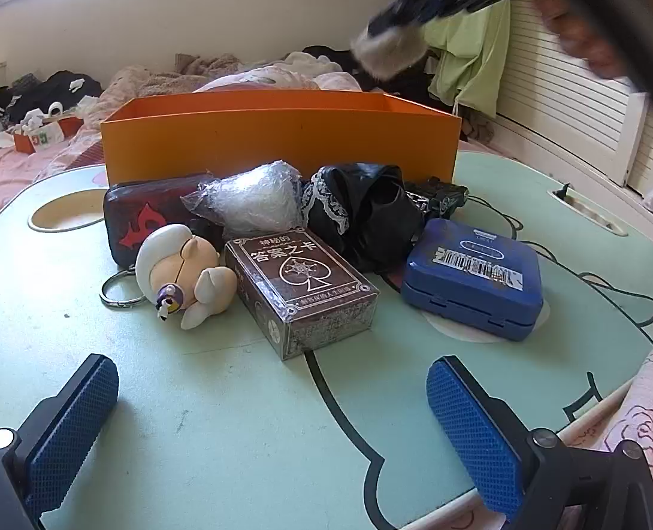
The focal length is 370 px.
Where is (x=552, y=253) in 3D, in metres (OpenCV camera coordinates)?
(0.161, -0.007, 0.225)

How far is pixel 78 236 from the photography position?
185mm

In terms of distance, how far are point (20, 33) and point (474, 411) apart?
173.6 centimetres

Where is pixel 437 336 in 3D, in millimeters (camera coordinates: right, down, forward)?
(47, 30, 148)

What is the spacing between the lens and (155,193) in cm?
15.7

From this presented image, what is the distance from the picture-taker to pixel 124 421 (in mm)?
97

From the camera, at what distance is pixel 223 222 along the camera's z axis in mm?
163

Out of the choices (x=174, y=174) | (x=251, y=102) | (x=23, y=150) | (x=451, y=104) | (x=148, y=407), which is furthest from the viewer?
(x=451, y=104)

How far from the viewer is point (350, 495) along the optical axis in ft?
0.290

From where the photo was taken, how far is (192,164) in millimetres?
191

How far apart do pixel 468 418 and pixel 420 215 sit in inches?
4.32

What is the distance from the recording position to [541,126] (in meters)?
0.932

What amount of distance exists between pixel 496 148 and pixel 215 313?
1.247 meters

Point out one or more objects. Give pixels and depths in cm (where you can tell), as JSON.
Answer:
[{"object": "barcode label", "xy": [478, 267], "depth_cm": 15.6}, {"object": "metal key ring", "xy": [183, 273]}, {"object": "plush", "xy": [387, 54]}, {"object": "spade", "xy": [303, 288], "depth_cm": 13.6}, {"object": "box", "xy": [279, 135], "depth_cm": 19.7}, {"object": "red emblem", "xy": [141, 222], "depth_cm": 15.7}]

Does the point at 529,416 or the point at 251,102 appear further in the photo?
the point at 251,102

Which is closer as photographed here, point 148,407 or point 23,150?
point 148,407

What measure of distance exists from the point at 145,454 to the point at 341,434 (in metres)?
0.060

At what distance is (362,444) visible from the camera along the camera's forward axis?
0.104 m
